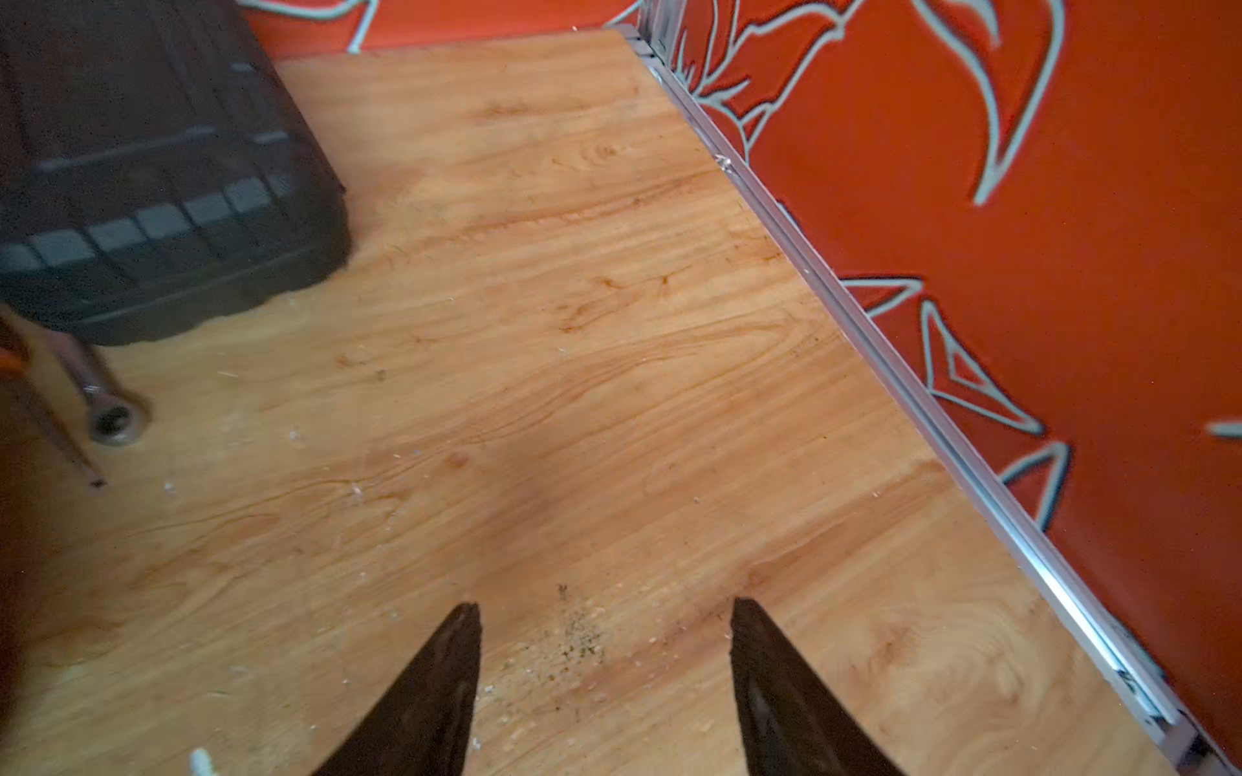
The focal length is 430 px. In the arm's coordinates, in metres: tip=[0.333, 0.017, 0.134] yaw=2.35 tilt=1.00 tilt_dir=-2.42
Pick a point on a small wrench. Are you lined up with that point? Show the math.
Small wrench: pixel (118, 418)
Spot straight below the gripper: (583, 642)
Error right in the image ≈ -0.221 m
Error up in the image ≈ 0.081 m
Image right, in the arm's axes = (cos(yaw), sin(yaw)) = (cos(2.35), sin(2.35)) = (-0.703, 0.711)
Image up, in the arm's axes = (-sin(yaw), cos(yaw)) = (-0.711, -0.703)
Move = error right * image right + error up * image up = -0.221 * (-0.703, 0.711) + 0.081 * (-0.711, -0.703) = (0.098, -0.214) m
Target = tip + move = (0.333, 0.017) + (0.098, -0.214) = (0.431, -0.197) m
Length of the move = sqrt(0.098^2 + (-0.214)^2) = 0.235 m
Lined up (within 0.02 m)? 0.235 >= 0.02, so no
